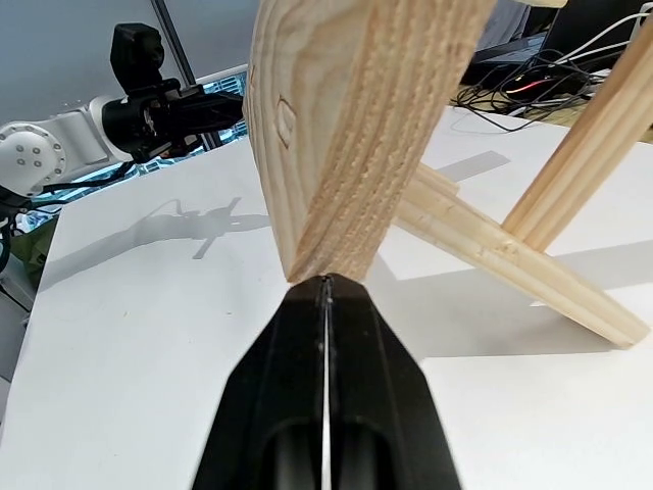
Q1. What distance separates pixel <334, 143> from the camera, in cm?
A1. 8.1

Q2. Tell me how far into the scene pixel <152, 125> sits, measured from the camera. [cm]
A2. 28.4

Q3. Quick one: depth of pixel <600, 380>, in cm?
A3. 18.1

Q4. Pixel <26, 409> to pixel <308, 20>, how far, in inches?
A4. 14.0

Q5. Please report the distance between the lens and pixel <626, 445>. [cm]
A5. 15.6

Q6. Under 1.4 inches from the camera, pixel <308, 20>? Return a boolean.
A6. False

